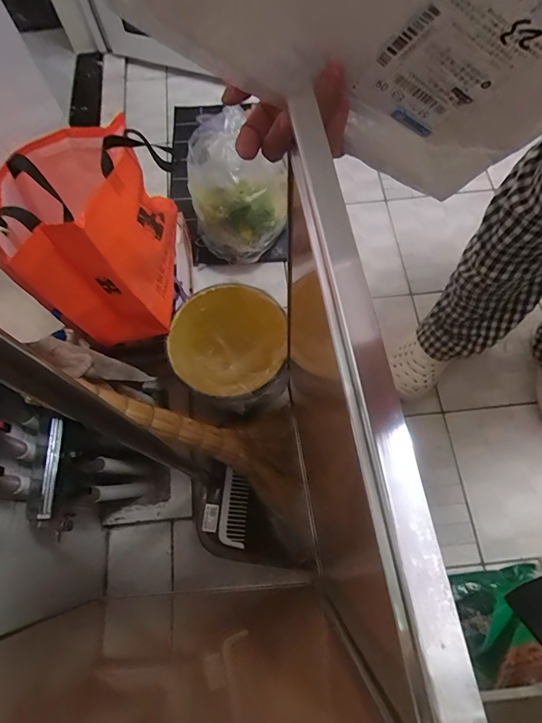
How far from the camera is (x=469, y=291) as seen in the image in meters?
0.755

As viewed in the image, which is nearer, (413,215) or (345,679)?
(345,679)

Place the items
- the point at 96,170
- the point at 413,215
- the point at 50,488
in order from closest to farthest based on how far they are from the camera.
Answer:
the point at 50,488 < the point at 96,170 < the point at 413,215

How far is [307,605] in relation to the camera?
71.8 cm

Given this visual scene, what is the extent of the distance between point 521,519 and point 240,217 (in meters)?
0.859

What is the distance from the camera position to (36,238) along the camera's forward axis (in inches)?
20.00

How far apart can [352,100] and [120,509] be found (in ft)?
2.704

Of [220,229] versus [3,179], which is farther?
[220,229]

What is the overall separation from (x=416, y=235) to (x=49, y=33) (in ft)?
4.400

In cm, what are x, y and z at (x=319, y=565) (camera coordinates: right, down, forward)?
(8.7, 36.9, 75.1)

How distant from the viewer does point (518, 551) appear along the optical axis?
82.4 cm

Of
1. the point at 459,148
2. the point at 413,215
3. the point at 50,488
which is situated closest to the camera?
the point at 459,148

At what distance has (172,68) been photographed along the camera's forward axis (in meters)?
1.381

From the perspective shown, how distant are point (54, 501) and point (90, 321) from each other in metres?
0.282

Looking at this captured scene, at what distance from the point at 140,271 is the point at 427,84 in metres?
0.512

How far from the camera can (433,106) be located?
29.0 centimetres

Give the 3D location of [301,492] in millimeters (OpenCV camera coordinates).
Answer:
(55, 244, 776)

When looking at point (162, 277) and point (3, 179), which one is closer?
point (3, 179)

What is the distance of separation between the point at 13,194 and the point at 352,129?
0.572 metres

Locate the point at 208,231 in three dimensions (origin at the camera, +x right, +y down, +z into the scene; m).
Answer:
(-0.150, -0.312, 0.985)

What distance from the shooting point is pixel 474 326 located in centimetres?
83.1

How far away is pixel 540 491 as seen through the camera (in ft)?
2.854

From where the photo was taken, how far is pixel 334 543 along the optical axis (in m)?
0.769
